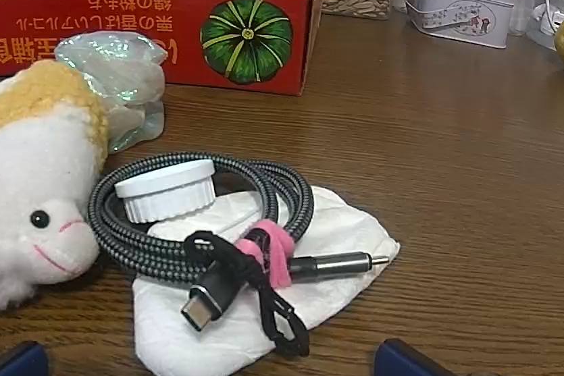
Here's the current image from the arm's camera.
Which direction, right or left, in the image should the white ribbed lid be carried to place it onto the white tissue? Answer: Right
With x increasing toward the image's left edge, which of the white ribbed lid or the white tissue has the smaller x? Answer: The white tissue
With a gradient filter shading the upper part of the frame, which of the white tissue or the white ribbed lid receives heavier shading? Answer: The white ribbed lid
